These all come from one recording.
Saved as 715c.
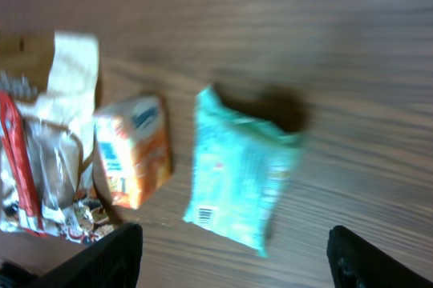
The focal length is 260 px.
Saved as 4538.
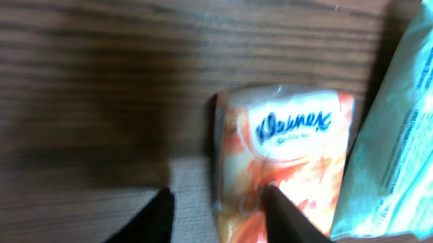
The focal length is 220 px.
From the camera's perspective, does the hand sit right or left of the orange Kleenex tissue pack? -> left
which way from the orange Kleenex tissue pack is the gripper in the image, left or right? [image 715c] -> right
